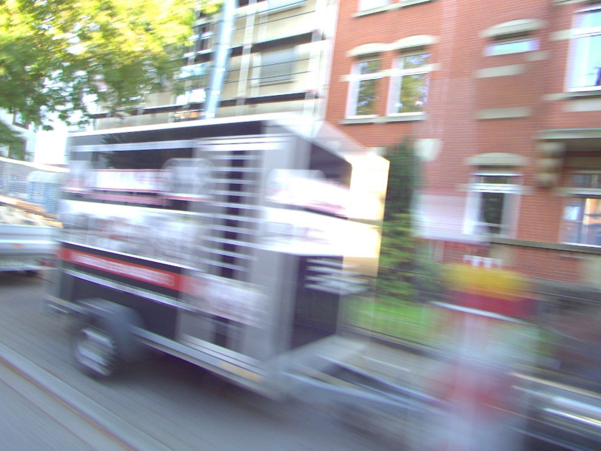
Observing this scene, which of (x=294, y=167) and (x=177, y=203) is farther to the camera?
(x=177, y=203)

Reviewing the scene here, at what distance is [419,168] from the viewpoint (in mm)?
9621

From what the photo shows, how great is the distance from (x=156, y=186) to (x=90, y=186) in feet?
3.44

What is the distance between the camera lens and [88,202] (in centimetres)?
383

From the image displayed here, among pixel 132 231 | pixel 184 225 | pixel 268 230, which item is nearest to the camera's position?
pixel 268 230

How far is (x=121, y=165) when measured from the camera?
11.9 ft

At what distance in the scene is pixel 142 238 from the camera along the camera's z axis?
11.2 ft

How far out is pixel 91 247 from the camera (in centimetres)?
382

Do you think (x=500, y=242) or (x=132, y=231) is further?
(x=500, y=242)

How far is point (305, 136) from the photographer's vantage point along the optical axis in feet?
8.98

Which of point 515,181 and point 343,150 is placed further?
point 515,181

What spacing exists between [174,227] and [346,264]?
1.63 m

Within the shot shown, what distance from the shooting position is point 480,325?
7.36m

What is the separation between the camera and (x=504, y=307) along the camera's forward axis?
85.6 inches

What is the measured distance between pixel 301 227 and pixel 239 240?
47 cm

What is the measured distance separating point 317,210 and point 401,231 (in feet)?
23.0

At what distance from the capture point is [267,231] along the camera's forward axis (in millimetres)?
2607

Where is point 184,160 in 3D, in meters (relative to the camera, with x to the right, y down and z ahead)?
(-0.97, -0.53, 3.16)

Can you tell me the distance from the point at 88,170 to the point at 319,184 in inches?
100

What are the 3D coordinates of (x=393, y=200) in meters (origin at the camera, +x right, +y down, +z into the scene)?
(2.41, -0.64, 9.65)

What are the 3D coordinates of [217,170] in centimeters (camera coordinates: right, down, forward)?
(-65, -41, 290)

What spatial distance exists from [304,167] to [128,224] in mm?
1851

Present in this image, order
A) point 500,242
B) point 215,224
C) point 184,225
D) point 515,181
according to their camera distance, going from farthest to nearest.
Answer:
point 515,181 → point 500,242 → point 184,225 → point 215,224
